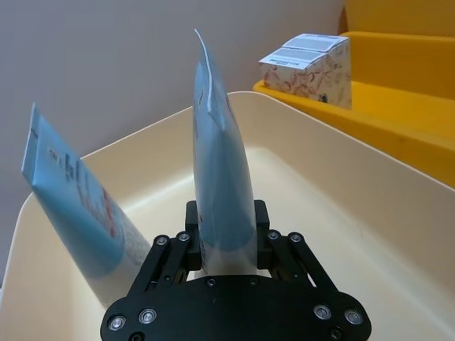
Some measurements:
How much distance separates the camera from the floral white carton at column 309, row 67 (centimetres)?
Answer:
about 28.5 centimetres
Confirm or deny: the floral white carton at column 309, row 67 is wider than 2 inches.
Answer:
yes
